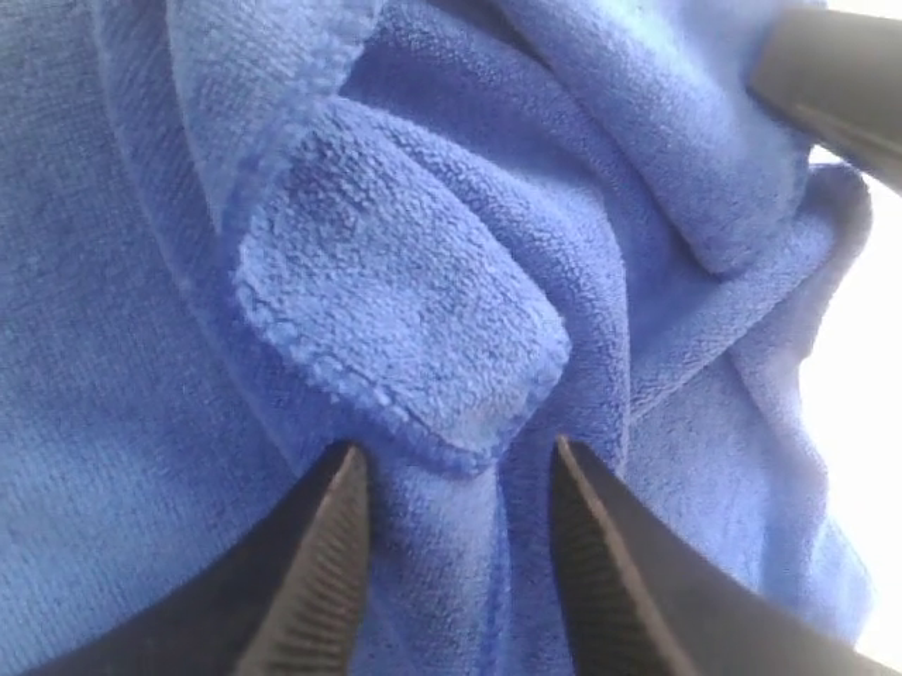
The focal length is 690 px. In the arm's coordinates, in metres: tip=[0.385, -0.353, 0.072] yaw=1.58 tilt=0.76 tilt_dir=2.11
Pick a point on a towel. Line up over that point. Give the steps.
Towel: pixel (443, 233)
Spot straight below the gripper: (457, 491)
Error right in the picture ≈ -0.003 m
Error up in the picture ≈ 0.044 m
Picture right, in the arm's axes = (cos(yaw), sin(yaw)) = (cos(1.58), sin(1.58)) = (-0.009, 1.000)
Picture up, in the arm's axes = (-sin(yaw), cos(yaw)) = (-1.000, -0.009)
Move = error right × picture right + error up × picture up = -0.003 × (-0.009, 1.000) + 0.044 × (-1.000, -0.009) = (-0.044, -0.003) m
Goal = tip + move = (0.385, -0.353) + (-0.044, -0.003) = (0.341, -0.356) m
Length of the move = √((-0.044)² + (-0.003)²) = 0.044 m
Lined up to begin with (within 0.02 m)? 0.044 ≥ 0.02, so no
